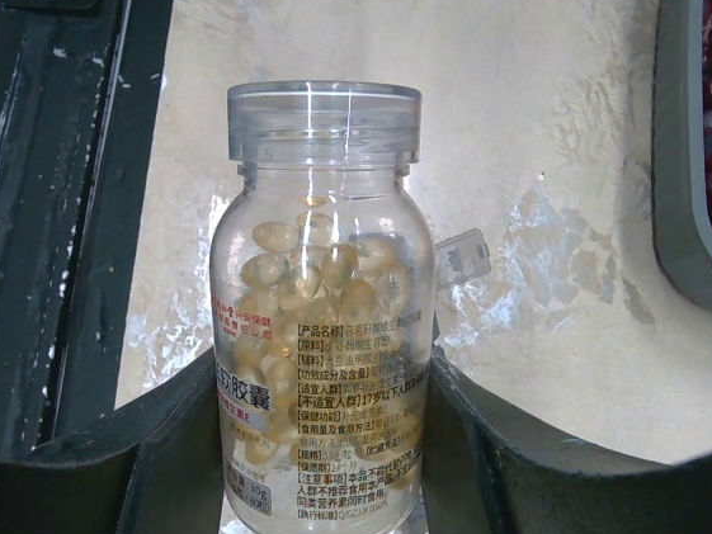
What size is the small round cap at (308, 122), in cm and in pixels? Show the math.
Real size ≈ 3.7 cm
Edge pixels: (229, 120), (419, 126)
Size in the image = √((419 − 229)² + (126 − 120)²) = 190 px
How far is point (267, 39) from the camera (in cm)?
37.0
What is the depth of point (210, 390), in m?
0.111
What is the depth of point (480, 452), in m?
0.085
